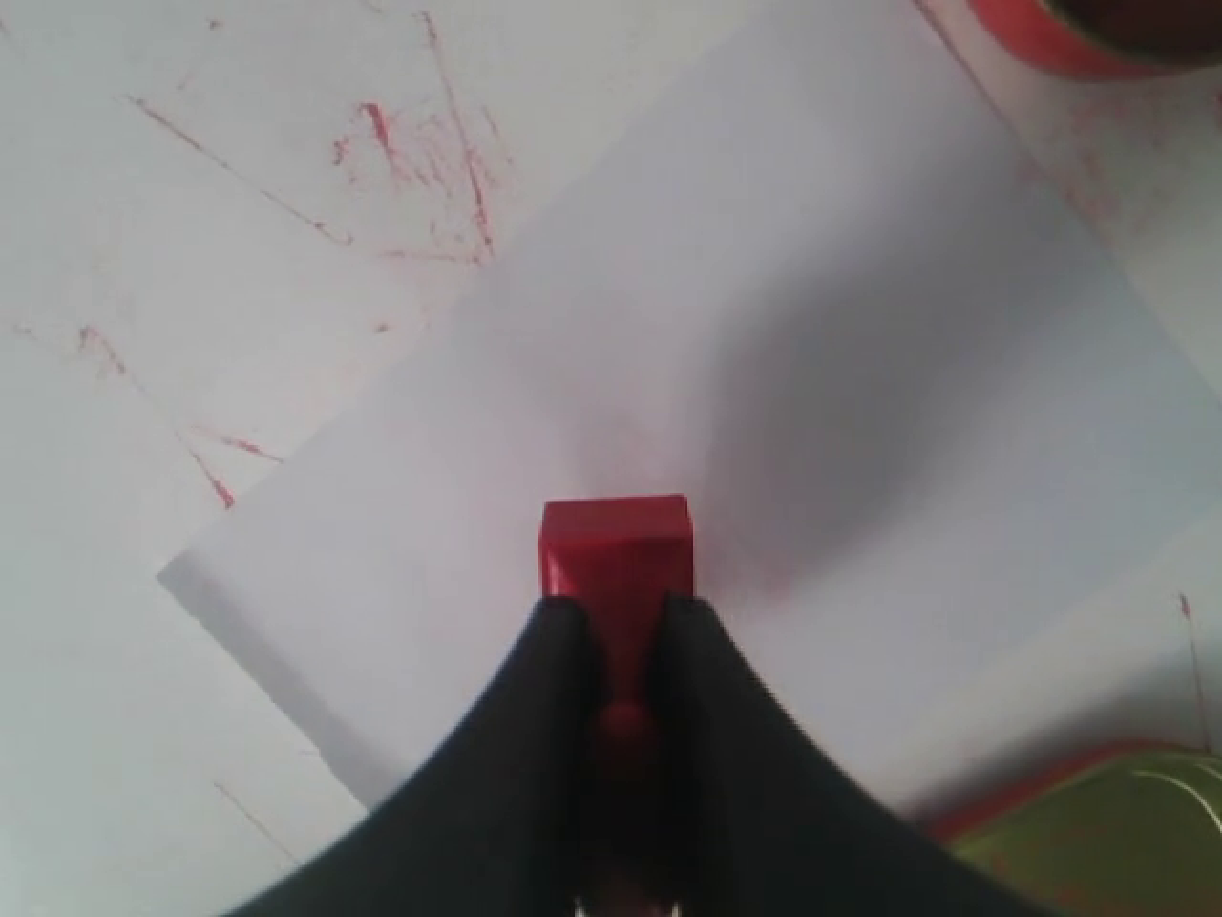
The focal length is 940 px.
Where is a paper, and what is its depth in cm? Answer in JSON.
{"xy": [812, 310], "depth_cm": 15.3}
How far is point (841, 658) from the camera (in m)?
0.163
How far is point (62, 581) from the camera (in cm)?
16.5
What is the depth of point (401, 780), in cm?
17.0
